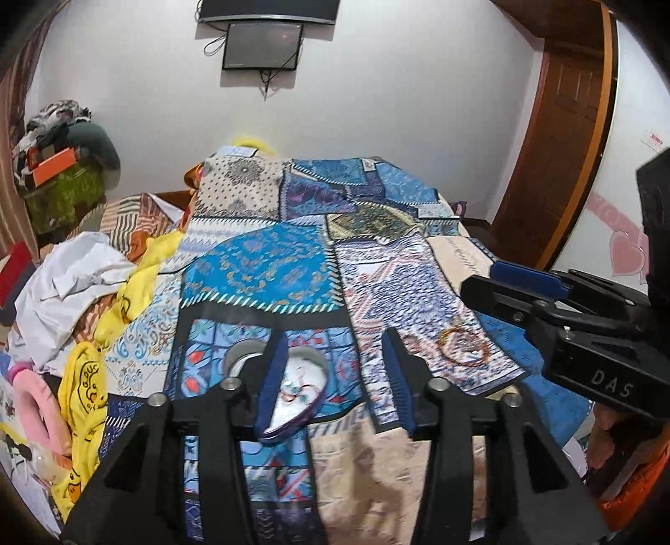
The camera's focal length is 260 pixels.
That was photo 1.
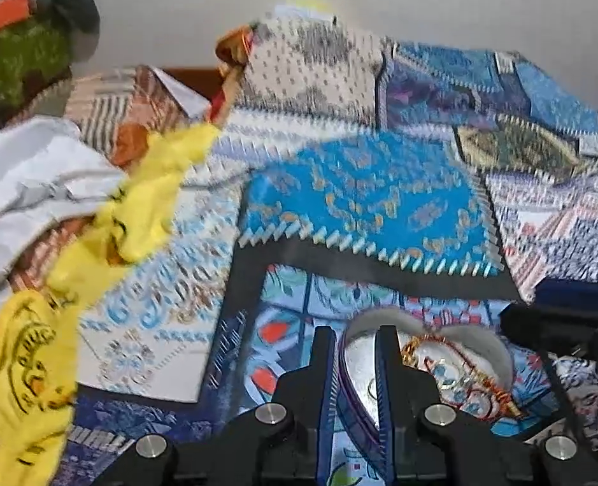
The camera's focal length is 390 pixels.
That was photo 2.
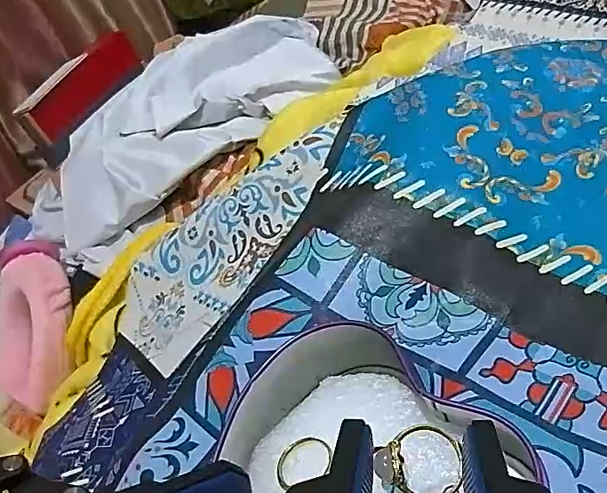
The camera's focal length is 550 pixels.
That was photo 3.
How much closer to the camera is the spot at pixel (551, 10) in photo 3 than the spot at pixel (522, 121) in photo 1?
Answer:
1.040 metres.
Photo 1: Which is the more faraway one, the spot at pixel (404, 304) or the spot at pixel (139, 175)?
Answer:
The spot at pixel (139, 175).
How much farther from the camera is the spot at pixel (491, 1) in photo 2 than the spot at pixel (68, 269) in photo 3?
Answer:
0.535 metres.
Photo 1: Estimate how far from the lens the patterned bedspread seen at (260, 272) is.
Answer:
Approximately 0.357 metres.
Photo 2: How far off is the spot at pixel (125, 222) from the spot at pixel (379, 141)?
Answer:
Approximately 0.297 metres.
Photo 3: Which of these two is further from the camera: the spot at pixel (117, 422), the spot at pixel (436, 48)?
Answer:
The spot at pixel (436, 48).
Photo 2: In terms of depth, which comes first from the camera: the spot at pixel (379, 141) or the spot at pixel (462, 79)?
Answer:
The spot at pixel (379, 141).
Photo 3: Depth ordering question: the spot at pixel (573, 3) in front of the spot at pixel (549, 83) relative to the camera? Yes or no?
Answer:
No.
